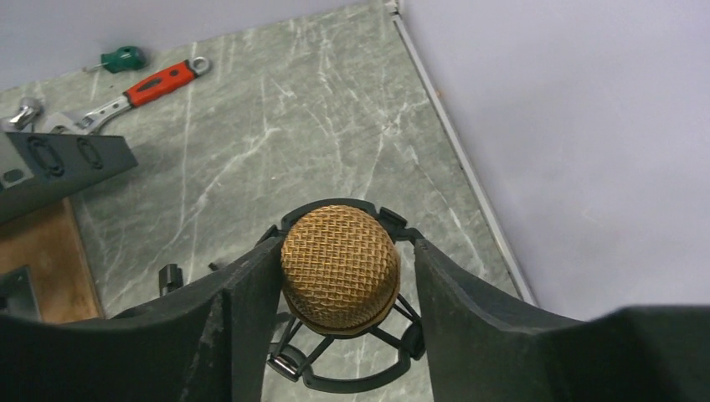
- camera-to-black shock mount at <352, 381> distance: 17 cm
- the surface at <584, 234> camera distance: 39 cm
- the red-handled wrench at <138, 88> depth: 54 cm
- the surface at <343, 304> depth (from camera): 12 cm
